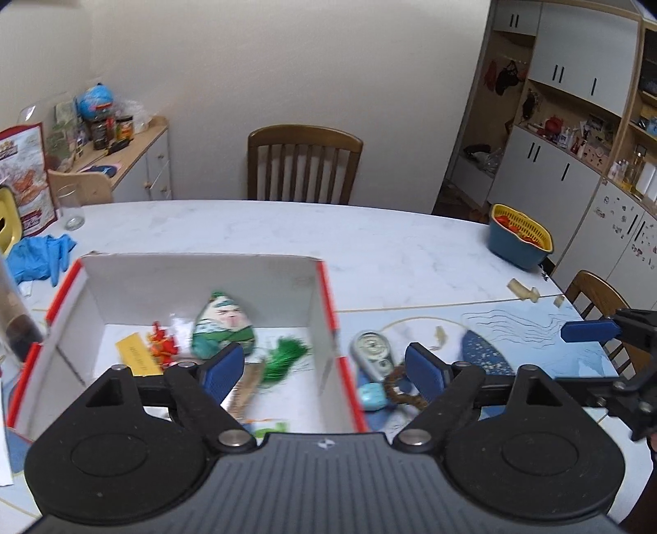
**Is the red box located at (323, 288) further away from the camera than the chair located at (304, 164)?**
no

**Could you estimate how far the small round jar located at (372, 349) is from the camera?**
It's about 357 mm away.

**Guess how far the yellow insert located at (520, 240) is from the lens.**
541 mm or so.

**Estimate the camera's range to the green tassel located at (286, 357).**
It's 336 mm away.

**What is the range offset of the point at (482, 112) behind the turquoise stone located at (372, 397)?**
2184 mm farther.

